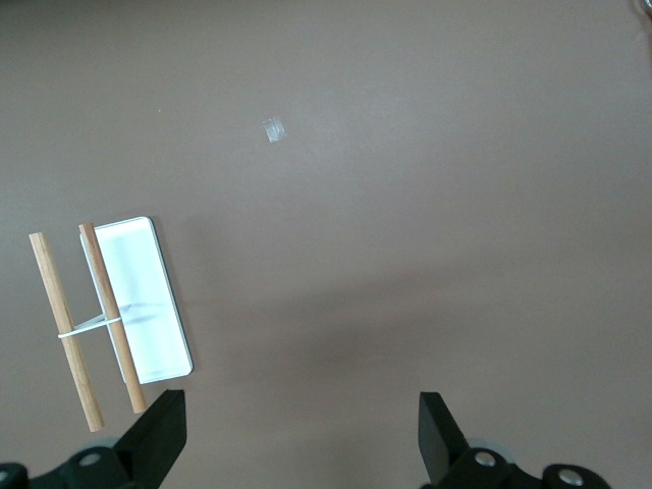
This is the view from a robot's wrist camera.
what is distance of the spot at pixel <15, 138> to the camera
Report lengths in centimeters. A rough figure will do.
55
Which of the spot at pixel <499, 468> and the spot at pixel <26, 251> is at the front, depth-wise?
spot at pixel <499, 468>
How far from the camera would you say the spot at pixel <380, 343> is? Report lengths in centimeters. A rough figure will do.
57
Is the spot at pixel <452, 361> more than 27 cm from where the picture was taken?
Yes
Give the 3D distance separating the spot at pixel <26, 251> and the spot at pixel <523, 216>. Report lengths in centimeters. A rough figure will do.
71
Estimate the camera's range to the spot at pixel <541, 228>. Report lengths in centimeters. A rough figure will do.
54
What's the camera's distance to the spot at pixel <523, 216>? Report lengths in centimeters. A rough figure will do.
54
